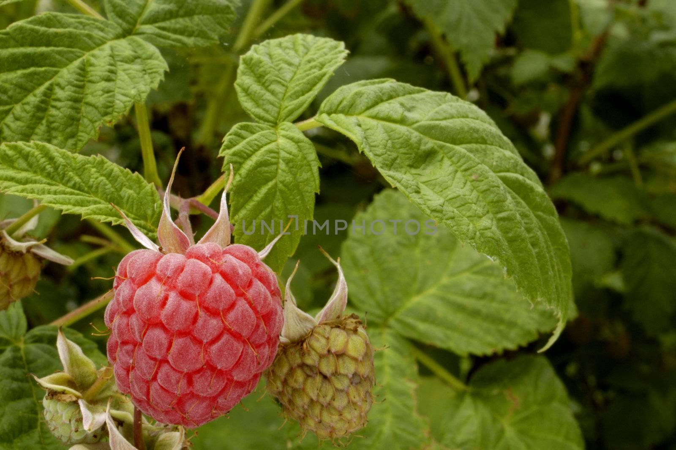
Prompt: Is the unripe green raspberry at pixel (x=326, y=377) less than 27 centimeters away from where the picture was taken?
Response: yes

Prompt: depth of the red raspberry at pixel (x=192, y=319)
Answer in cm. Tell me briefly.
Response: 10.3 centimeters.

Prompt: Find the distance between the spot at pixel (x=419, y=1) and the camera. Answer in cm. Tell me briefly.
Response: That's 19.4 centimeters.

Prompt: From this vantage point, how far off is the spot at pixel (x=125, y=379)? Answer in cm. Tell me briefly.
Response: 10.6 centimeters, roughly.

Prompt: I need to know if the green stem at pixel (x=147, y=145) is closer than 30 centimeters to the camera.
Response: yes

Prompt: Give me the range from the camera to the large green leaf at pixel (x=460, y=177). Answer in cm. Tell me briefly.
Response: 11.9 centimeters.

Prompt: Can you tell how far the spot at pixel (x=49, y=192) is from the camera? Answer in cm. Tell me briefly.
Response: The spot at pixel (x=49, y=192) sits about 11.3 centimeters away.

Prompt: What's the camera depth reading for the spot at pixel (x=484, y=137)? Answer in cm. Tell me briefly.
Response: Looks like 12.4 centimeters.

